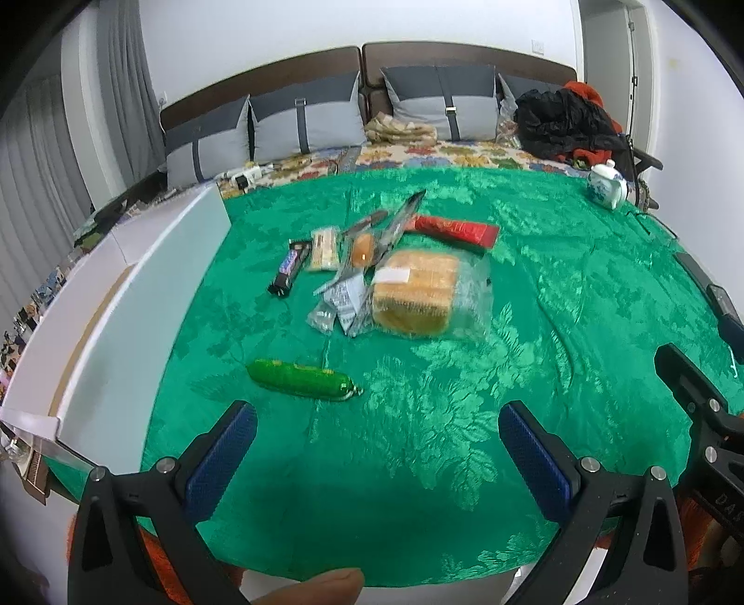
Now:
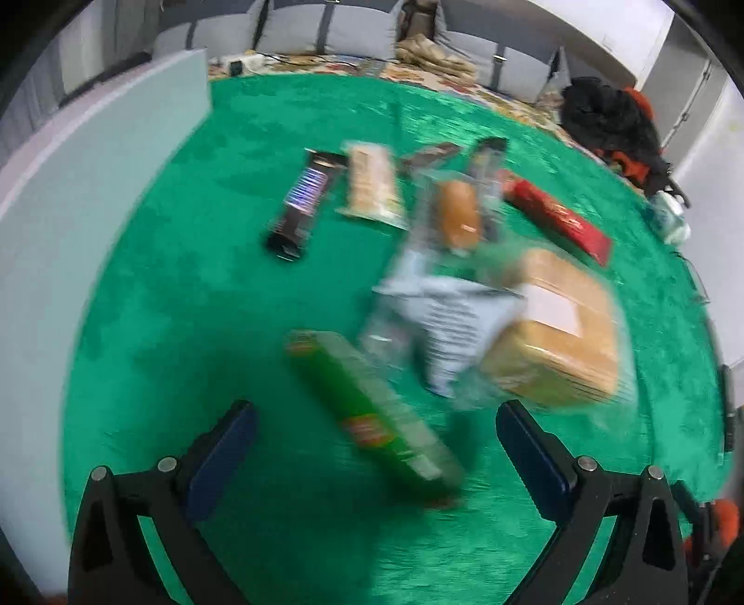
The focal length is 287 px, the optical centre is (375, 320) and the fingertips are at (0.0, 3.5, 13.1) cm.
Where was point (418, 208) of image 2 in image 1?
[343, 256]
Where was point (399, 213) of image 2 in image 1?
[336, 262]
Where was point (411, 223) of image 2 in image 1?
[340, 265]
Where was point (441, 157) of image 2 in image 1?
[369, 223]
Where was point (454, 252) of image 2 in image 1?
[355, 271]
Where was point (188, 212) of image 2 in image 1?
[230, 285]
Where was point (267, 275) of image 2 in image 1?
[273, 305]
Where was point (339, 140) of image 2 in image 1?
[310, 230]
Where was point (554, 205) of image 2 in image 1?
[442, 223]
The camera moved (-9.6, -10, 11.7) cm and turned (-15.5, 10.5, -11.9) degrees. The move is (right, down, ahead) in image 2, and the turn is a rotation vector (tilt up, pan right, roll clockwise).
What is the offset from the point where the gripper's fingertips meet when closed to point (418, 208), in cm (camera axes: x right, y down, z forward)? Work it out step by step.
In image 1: (343, 256)
Lens distortion: small
Without the rotation = (343, 256) rotated by (15.5, -10.5, 11.9) degrees = (306, 151)
Shift in x = 306 - 418 = -112 px
Pixels from centre = 306 - 375 = -69 px
Depth = (focal length · move right - pixels from centre · move ahead) / shift = (287 · (-9.6) - (-69) · 11.7) / (-112) = (-2755.2 - (-807.3)) / (-112) = -1947.9 / (-112) = 17.4 cm
Right of the camera ≈ 2.8 cm
Down from the camera ≈ -7.2 cm
From the fingertips = (right, down, depth) - fingertips = (2.8, -7.2, 17.4) - (0.0, 3.5, 13.1) = (2.8, -10.7, 4.3) cm
Between the fingers? no
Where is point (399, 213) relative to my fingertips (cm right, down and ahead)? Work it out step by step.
In image 1: (336, 262)
Lens distortion: small
Without the rotation = (336, 262) rotated by (15.5, -10.5, 11.9) degrees = (297, 156)
Shift in x = 297 - 399 = -102 px
Pixels from centre = 297 - 375 = -78 px
Depth = (focal length · move right - pixels from centre · move ahead) / shift = (287 · (-9.6) - (-78) · 11.7) / (-102) = (-2755.2 - (-912.6)) / (-102) = -1842.6 / (-102) = 18.1 cm
Right of the camera ≈ 1.6 cm
Down from the camera ≈ -7.1 cm
From the fingertips = (right, down, depth) - fingertips = (1.6, -7.1, 18.1) - (0.0, 3.5, 13.1) = (1.6, -10.6, 5.0) cm
Between the fingers? no
